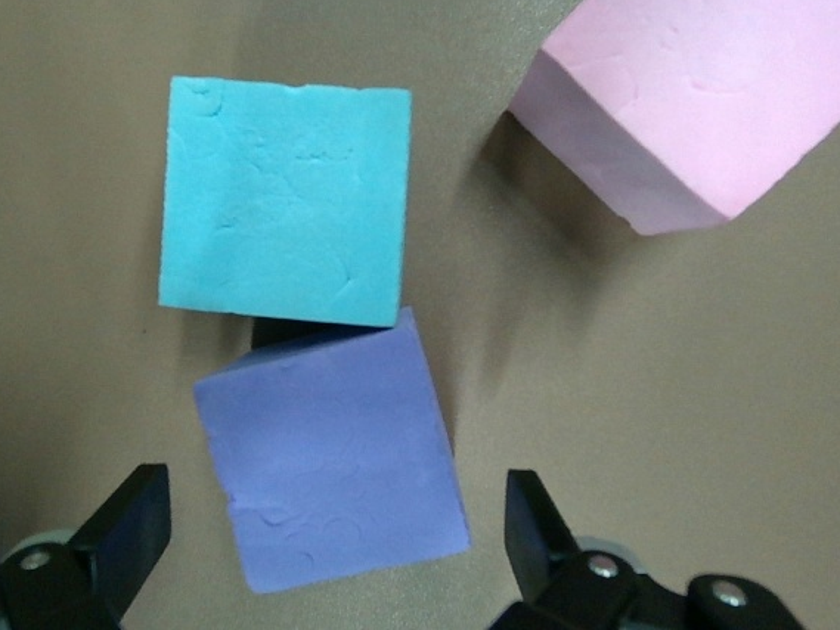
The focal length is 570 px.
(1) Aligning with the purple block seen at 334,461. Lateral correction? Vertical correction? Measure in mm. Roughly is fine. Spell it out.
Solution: zero millimetres left, eighteen millimetres up
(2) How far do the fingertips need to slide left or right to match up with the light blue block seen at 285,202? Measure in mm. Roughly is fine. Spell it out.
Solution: twelve millimetres left
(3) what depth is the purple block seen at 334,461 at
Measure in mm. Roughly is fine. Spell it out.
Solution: one hundred forty-six millimetres
